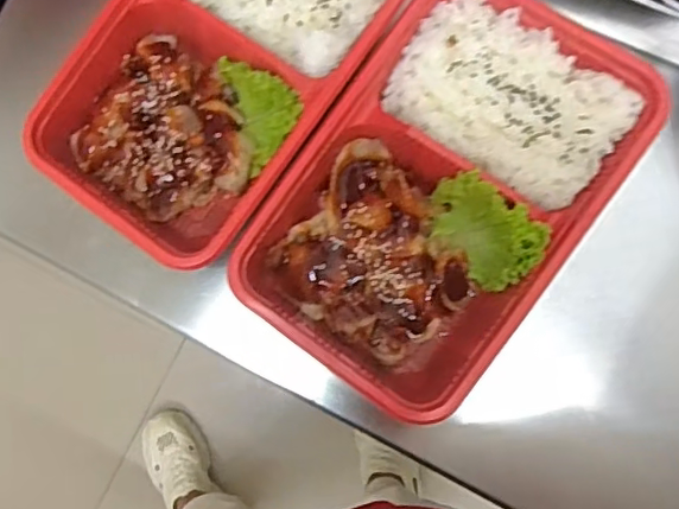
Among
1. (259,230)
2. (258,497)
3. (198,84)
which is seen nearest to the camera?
(259,230)

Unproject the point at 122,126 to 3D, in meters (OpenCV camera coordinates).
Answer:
(-0.130, -0.078, 0.397)

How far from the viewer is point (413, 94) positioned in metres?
0.387

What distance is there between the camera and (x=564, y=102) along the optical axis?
387mm

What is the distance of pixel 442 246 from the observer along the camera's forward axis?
396 millimetres

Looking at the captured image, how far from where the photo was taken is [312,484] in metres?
1.200

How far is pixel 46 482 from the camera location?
1.596 meters

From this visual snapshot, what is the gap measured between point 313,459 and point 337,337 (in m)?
0.882

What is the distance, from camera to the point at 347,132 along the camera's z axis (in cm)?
37.9

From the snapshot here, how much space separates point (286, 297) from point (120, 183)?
0.398ft

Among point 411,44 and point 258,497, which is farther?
point 258,497

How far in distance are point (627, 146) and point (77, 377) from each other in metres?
1.576

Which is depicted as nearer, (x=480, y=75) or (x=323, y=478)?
(x=480, y=75)

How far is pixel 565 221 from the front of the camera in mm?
375

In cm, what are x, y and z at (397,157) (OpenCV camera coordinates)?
(3.1, -5.5, 39.4)

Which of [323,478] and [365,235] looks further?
[323,478]

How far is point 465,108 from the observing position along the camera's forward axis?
0.385 meters

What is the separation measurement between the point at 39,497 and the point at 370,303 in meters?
1.494

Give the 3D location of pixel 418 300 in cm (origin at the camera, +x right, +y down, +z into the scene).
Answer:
(4.2, 2.6, 39.0)

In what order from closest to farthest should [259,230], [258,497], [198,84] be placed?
[259,230] < [198,84] < [258,497]

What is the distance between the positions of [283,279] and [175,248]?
0.216 feet

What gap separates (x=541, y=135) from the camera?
1.252ft

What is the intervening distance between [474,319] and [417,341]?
0.108ft
